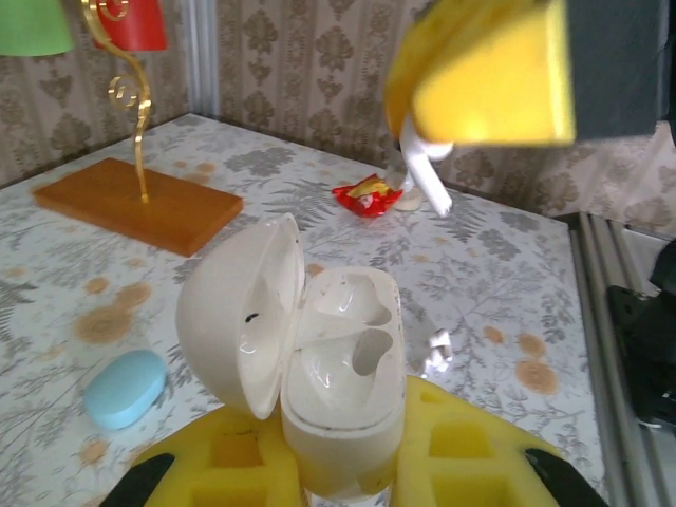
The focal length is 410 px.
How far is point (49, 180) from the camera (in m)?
0.539
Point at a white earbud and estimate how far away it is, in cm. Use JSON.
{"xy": [425, 174], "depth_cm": 11.6}
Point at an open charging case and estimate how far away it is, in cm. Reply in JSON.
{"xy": [318, 360], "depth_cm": 7.0}
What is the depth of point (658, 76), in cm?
10.5
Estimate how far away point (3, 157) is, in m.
0.516
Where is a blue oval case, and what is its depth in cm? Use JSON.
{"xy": [125, 386], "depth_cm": 29.4}
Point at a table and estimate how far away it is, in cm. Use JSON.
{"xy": [507, 265], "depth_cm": 52.8}
